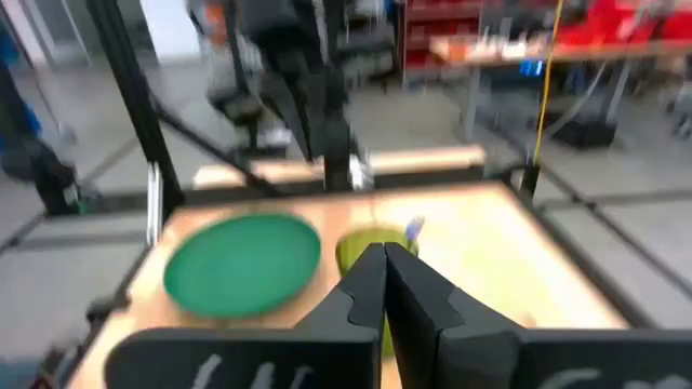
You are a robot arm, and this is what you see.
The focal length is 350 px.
Input: What distance separates the surface at 21,223 from the surface at 167,218?
a: 246 centimetres b: 152 centimetres
Output: a
Input: Which has more distance from the camera: the surface at 116,25 or the surface at 103,241?
a: the surface at 116,25 b: the surface at 103,241
Output: b
Input: Straight-line distance, the surface at 65,61 to the surface at 103,241?
a: 1607 centimetres b: 771 centimetres c: 3351 centimetres d: 370 centimetres
Output: d
Input: Check whether the distance from the camera to the surface at 662,206 exceeds 300 centimetres.
a: No b: Yes
Output: a
